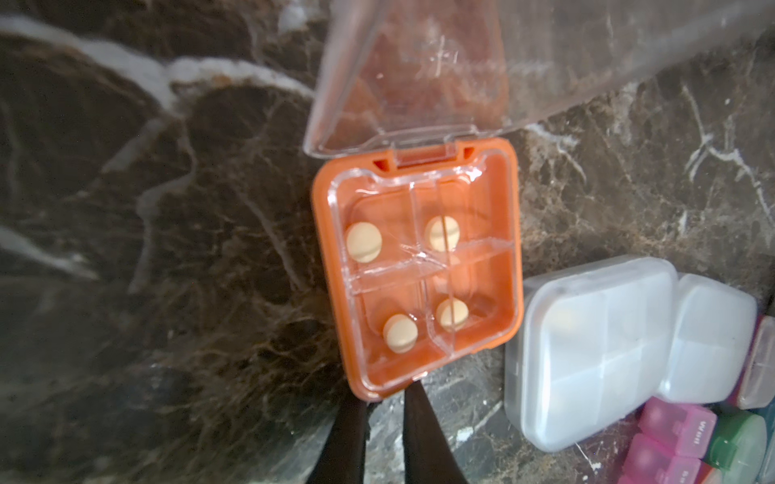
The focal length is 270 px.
The distance separating the orange pillbox from the fingertips is 4.4 cm.
